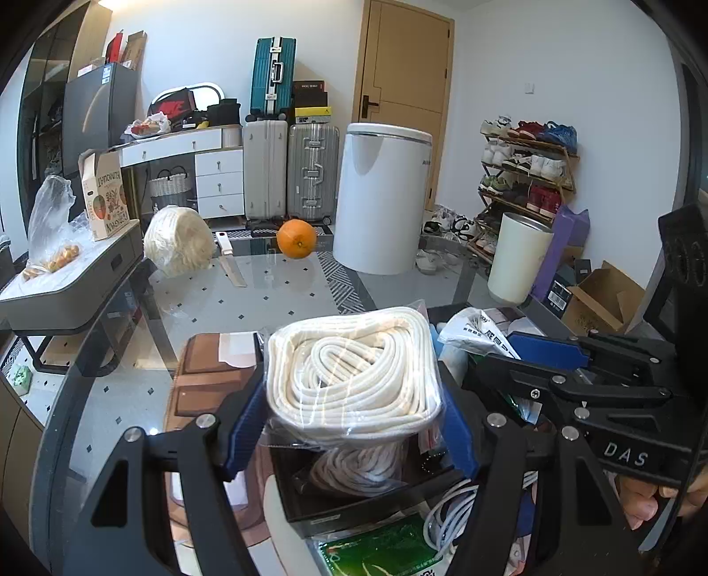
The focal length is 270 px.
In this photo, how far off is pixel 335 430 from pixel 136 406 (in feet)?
0.692

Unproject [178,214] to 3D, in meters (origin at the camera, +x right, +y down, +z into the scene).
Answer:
(-0.265, -0.122, 0.341)

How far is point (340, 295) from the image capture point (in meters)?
0.359

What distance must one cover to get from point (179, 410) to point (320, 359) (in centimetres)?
16.3

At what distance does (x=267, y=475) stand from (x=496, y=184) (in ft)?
6.311

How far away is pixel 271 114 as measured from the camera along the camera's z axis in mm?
1458

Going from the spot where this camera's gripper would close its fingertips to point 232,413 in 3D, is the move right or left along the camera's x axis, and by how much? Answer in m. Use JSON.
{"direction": "left", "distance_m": 0.039}

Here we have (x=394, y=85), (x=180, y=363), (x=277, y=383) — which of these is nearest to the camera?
(x=277, y=383)

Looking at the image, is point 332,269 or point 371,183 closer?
point 371,183

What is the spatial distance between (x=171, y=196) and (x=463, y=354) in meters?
2.095

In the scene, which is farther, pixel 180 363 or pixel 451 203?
pixel 451 203

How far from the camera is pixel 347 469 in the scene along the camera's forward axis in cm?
10.0

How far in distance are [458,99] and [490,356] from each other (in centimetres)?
271.9

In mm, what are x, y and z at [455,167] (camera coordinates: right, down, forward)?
(957, -1185, 2211)

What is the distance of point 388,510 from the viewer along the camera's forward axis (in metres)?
0.114

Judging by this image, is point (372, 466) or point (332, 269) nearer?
point (372, 466)

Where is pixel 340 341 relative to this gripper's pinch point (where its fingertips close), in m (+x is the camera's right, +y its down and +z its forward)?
(-0.005, -0.015, -0.017)

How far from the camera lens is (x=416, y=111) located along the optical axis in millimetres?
2056

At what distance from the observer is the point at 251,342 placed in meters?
0.262

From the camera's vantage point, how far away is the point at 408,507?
0.433 feet

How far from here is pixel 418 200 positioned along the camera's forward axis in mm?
389

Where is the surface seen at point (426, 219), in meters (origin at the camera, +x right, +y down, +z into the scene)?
(0.649, -0.666, 2.280)

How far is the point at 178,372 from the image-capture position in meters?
0.211

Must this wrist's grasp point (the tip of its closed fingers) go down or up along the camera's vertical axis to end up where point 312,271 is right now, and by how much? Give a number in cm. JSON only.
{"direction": "up", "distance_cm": 7.0}

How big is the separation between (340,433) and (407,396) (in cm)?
2.9

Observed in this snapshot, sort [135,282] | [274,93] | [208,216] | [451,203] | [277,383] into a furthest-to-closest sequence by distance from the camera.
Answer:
[451,203], [208,216], [274,93], [135,282], [277,383]

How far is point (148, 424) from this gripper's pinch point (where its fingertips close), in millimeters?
189
